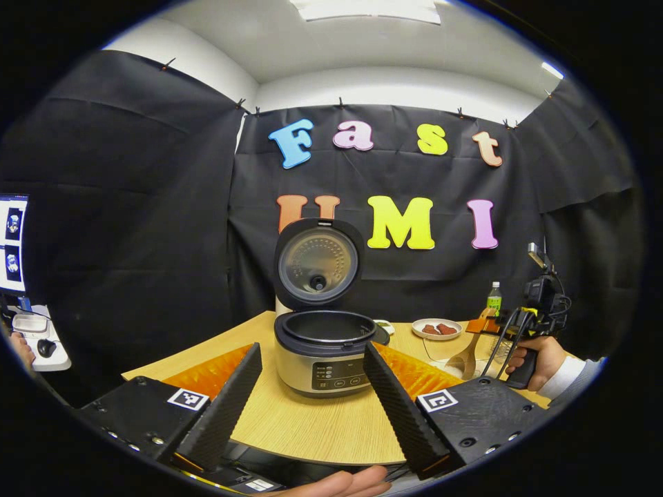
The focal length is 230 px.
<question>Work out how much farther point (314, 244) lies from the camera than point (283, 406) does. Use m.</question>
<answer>0.213 m</answer>
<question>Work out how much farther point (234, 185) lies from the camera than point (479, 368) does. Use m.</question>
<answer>0.687 m</answer>
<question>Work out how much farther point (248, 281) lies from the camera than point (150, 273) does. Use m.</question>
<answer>0.408 m</answer>
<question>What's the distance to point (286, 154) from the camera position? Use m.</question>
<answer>1.105 m</answer>
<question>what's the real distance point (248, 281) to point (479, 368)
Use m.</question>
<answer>1.077 m</answer>
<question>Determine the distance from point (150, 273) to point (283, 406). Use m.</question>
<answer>0.771 m</answer>
